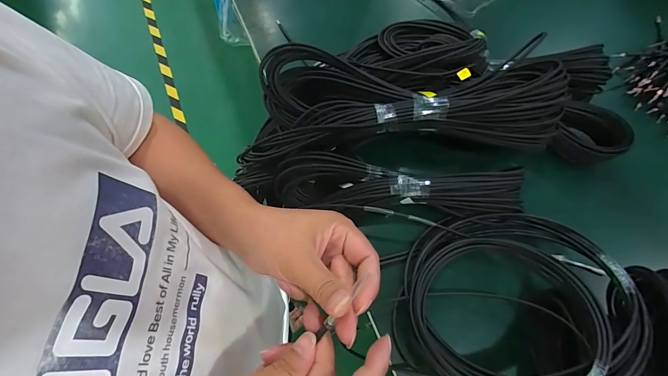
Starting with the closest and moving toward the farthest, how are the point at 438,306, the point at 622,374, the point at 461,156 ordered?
1. the point at 622,374
2. the point at 438,306
3. the point at 461,156

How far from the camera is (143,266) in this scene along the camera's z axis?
221mm

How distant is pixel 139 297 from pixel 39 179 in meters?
0.09

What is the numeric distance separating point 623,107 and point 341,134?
2.244ft

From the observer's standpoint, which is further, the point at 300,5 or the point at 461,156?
the point at 300,5

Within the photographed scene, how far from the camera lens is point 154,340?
223mm

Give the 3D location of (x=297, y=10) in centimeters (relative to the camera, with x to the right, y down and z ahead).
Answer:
(-12.0, -58.7, 108.3)

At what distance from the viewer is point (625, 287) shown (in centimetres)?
49.3

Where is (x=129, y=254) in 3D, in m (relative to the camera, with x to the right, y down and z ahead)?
(-0.133, 0.043, 0.213)

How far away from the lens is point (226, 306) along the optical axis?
28.6 cm

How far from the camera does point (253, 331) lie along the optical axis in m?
0.31

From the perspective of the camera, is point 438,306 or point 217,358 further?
point 438,306

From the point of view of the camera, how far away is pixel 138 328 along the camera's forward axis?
0.703ft

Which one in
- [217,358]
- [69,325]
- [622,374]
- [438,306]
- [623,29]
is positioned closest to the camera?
[69,325]

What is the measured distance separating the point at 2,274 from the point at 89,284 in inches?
1.55

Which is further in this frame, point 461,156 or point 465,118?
point 461,156

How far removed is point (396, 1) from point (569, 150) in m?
0.62

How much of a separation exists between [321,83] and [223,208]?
39.4 centimetres

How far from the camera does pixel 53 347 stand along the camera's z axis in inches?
6.83

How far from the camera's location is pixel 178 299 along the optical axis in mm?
244

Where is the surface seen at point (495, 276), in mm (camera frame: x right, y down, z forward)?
(296, 162, 603)

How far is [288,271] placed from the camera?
25.1cm

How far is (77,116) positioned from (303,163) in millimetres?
380
